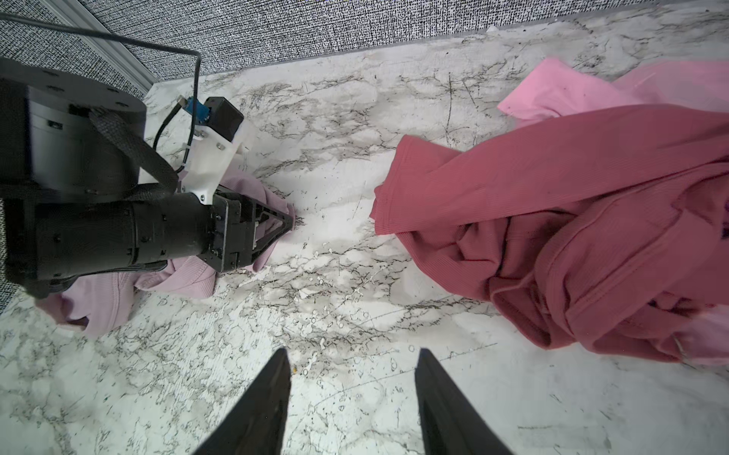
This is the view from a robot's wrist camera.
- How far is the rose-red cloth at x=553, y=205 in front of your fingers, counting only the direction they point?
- 0.114 m forward.
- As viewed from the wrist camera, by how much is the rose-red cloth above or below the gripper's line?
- You need 0.009 m up.
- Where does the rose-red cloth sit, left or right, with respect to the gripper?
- The rose-red cloth? right.
